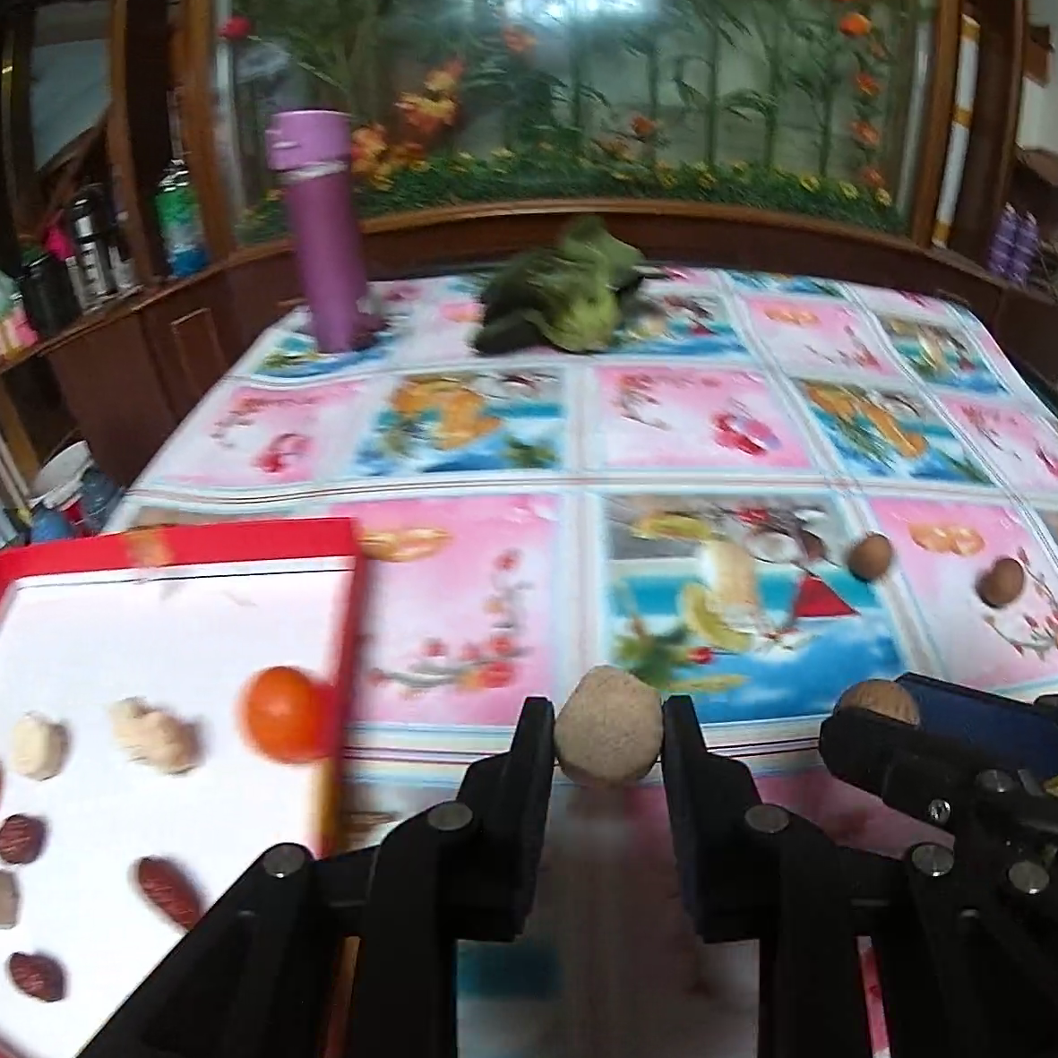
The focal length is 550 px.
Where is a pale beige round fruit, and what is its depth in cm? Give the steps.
Position in the image: (609, 749)
Opposite edges: (599, 786), (620, 669)
Size in the image = sqrt((620 - 599)**2 + (786 - 669)**2) = 119 px
Physical size ~ 2.5 cm
Depth = focal length * physical size / size in the image = 550 * 2.5 / 119 = 11.6 cm
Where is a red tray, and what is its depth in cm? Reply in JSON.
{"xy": [345, 632], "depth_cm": 18.0}
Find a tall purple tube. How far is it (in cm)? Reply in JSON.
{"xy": [322, 229], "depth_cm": 32.4}
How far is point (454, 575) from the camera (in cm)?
23.0
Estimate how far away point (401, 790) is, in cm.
16.3
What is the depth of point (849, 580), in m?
0.23
